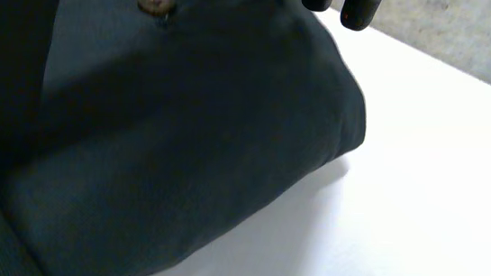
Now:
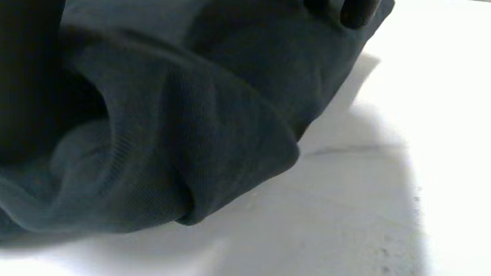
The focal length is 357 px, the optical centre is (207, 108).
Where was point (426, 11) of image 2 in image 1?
[436, 95]
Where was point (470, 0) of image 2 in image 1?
out of view
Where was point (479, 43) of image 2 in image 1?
[464, 167]
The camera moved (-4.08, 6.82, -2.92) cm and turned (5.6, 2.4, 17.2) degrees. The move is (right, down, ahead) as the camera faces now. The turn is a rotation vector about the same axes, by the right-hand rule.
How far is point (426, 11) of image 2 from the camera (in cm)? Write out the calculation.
Match in image 1: (436, 95)
Lens distortion: small
Without the rotation = (436, 95) rotated by (-5.6, -2.4, -17.2) degrees = (406, 66)
Disparity in y = 66 − 11 = 55 px
Pixels from centre = 66 − 108 = -42 px
Depth = (focal length × move down − pixels from centre × move ahead) ÷ disparity = (357 × 6.82 − (-42) × (-2.92)) ÷ 55 = (2434.74 − 122.64) ÷ 55 = 2312.1 ÷ 55 = 42.0 cm
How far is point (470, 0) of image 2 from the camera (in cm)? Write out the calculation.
Match in image 1: out of view, so can't triangulate
Estimated depth ≈ 51.8 cm
